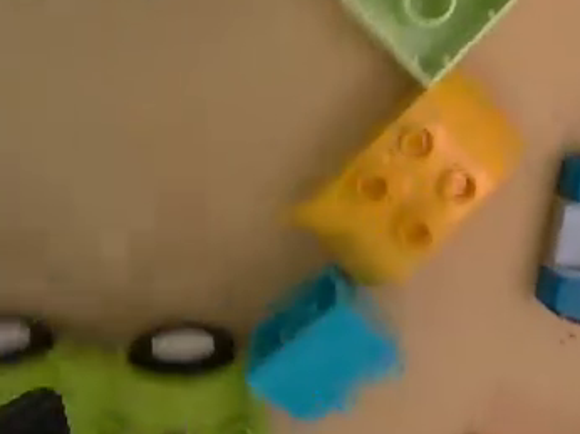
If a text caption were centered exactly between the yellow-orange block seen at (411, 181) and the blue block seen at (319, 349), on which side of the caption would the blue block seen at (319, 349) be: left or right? left
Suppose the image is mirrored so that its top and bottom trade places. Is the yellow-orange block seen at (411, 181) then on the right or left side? right
